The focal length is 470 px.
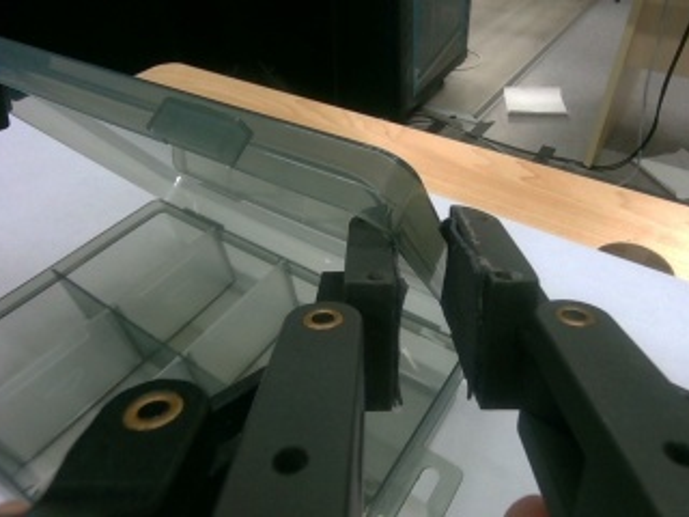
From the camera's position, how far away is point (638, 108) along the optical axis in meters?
1.694

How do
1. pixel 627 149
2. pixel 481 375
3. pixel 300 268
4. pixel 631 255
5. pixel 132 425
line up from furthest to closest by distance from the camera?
pixel 627 149 > pixel 631 255 > pixel 300 268 > pixel 481 375 > pixel 132 425

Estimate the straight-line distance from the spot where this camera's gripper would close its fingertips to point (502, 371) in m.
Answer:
0.035

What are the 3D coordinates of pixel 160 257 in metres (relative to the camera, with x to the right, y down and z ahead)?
(-0.105, -0.001, 0.279)

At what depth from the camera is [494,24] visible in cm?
249.1

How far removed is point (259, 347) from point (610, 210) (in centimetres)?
26.3

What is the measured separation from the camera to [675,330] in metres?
0.225

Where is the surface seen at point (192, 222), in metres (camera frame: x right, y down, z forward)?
(-0.082, -0.019, 0.264)

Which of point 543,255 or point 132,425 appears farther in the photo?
point 543,255

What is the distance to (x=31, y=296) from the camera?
0.767 ft

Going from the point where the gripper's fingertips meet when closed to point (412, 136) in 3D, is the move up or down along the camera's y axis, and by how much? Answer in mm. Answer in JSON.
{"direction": "up", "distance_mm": 115}

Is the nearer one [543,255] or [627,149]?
[543,255]

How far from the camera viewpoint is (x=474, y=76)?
2.059 metres

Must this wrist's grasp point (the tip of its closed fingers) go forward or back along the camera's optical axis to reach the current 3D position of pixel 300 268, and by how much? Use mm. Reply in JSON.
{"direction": "forward", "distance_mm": 116}

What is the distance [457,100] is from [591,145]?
0.635 metres

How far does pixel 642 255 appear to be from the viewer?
290 mm

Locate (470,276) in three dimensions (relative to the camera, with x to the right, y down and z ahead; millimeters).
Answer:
(23, 3, 84)

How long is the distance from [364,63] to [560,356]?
1596 mm

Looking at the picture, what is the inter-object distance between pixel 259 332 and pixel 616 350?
0.627ft

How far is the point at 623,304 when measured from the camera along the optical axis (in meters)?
0.240

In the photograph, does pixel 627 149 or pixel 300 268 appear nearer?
pixel 300 268

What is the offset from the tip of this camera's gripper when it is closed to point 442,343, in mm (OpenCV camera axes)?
(23, 30, 86)

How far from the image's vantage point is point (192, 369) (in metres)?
0.203

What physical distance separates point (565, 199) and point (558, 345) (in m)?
0.309

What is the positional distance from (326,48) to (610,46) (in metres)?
1.626

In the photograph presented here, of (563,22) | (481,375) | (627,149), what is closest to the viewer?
(481,375)

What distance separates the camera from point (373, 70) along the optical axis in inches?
60.09
